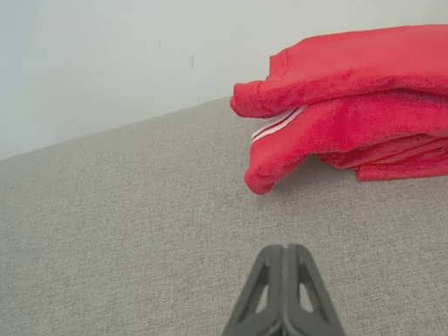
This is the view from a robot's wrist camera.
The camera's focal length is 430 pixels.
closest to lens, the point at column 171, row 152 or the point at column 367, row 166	The point at column 367, row 166.
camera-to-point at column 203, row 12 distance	23 inches.
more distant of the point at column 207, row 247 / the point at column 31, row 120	The point at column 31, row 120.
